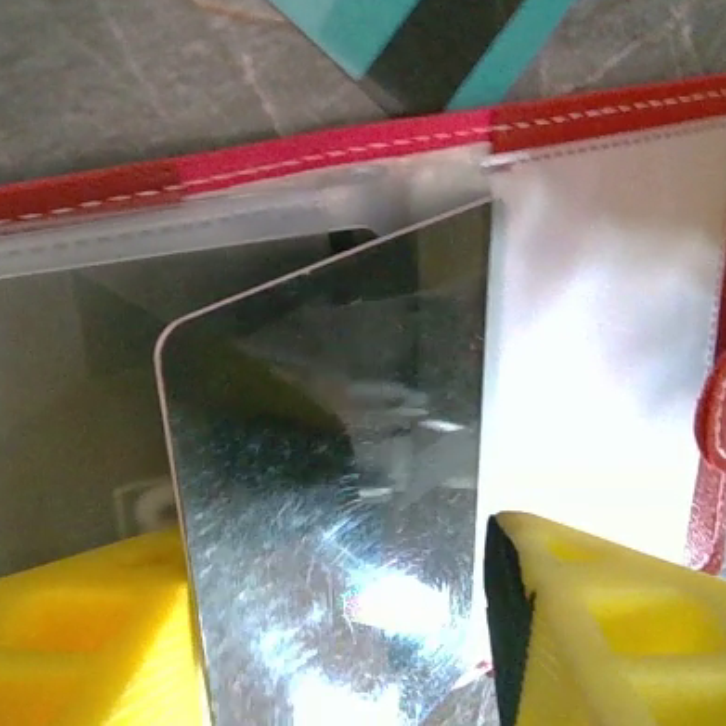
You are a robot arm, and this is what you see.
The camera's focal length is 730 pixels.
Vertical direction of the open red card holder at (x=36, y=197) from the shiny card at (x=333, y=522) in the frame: up
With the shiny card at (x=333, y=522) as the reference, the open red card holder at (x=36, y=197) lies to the left in the picture.
